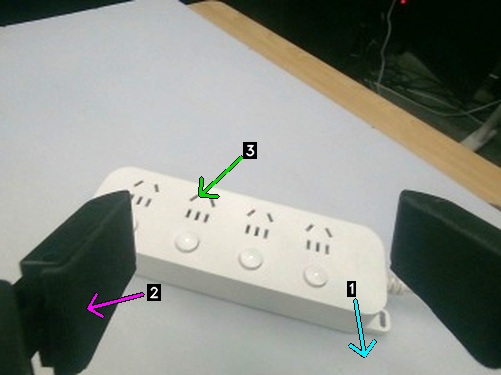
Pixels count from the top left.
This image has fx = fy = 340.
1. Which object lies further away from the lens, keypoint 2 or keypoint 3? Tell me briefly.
keypoint 3
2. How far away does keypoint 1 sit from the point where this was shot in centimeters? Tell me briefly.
That's 22.3 centimeters.
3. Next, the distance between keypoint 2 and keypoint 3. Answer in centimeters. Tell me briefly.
Best guess: 17.9 centimeters.
